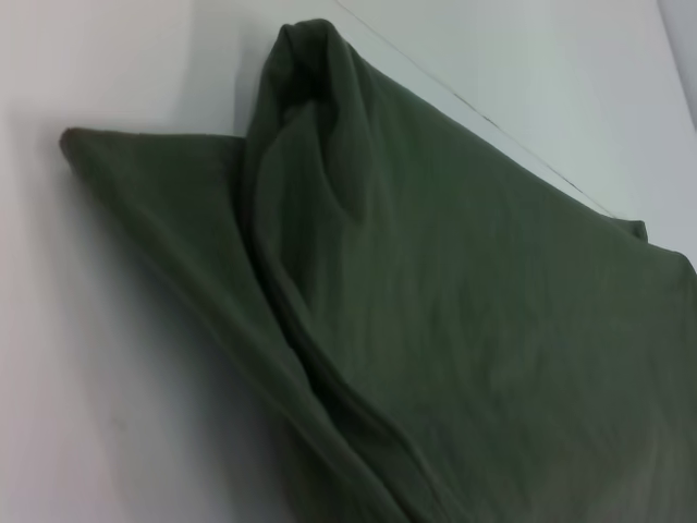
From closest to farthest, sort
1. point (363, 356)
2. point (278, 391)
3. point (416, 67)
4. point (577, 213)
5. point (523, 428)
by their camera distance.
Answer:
1. point (278, 391)
2. point (363, 356)
3. point (523, 428)
4. point (416, 67)
5. point (577, 213)

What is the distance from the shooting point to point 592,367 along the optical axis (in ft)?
1.346

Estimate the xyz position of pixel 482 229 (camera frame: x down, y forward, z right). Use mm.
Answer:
(-20, 371, 79)

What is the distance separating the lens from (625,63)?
0.763 metres

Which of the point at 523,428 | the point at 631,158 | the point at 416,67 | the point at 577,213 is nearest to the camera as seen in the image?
the point at 523,428

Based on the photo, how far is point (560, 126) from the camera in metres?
0.538

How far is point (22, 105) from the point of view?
0.646 ft

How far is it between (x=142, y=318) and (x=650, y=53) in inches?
34.27

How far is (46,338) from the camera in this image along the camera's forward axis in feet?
0.588

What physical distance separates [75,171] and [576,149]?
44.8 centimetres

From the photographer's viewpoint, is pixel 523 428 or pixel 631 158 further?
pixel 631 158

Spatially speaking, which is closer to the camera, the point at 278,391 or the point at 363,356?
the point at 278,391

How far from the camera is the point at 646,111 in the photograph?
2.506 ft

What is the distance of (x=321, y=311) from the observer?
246 millimetres

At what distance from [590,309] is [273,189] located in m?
0.272

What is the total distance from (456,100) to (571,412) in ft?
0.645

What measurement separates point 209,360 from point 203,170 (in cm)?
6.7

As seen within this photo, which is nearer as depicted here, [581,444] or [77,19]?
[77,19]

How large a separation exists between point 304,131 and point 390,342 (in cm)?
9.4

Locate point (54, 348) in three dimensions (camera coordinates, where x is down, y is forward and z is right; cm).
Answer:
(2.2, 18.0, -7.7)

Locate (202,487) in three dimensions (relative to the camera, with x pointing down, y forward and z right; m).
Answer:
(0.066, 0.199, -0.041)

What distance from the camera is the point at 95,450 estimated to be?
0.179 meters

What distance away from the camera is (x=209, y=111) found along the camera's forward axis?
252 millimetres
